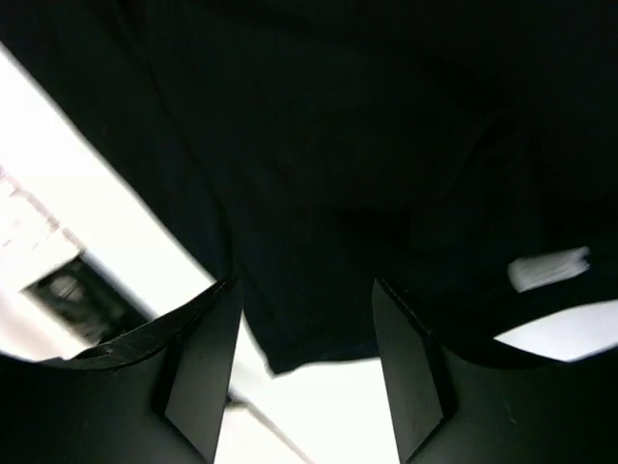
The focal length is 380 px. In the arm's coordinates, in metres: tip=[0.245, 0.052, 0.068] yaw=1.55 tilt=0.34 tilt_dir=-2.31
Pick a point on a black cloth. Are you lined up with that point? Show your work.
Black cloth: at (323, 145)
Going straight down, the gripper lands at: (337, 202)
Offset right in the image ≈ -0.008 m
Offset up in the image ≈ 0.031 m
Image right, in the arm's axes = (cos(yaw), sin(yaw)) = (cos(1.55), sin(1.55)) = (0.021, 1.000)
Image up, in the arm's axes = (-sin(yaw), cos(yaw)) = (-1.000, 0.021)
Move = offset right * image right + offset up * image up = -0.008 * (0.021, 1.000) + 0.031 * (-1.000, 0.021) = (-0.031, -0.007) m
Goal = tip + move = (0.245, 0.052) + (-0.031, -0.007) = (0.214, 0.045) m
Distance to move = sqrt((-0.031)^2 + (-0.007)^2) = 0.032 m
Lined up (within 0.02 m)? 0.032 >= 0.02, so no
